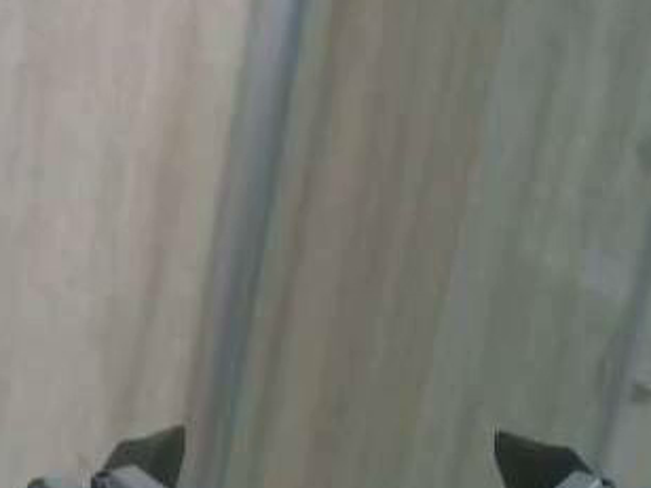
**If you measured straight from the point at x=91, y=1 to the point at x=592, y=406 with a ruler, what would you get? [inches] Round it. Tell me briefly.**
The point at x=592, y=406 lies at a distance from the point at x=91, y=1 of about 20 in.

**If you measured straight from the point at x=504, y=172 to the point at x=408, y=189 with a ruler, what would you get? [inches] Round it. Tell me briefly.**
The point at x=408, y=189 lies at a distance from the point at x=504, y=172 of about 3 in.

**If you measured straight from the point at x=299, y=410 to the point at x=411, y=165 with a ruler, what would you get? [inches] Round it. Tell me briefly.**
The point at x=411, y=165 lies at a distance from the point at x=299, y=410 of about 10 in.

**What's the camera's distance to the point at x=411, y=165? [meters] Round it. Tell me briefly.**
The camera sees the point at x=411, y=165 at a depth of 0.66 m.

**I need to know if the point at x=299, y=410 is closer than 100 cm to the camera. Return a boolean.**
true

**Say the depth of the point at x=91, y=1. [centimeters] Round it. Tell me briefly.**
Looking through the camera, the point at x=91, y=1 is about 57 cm away.

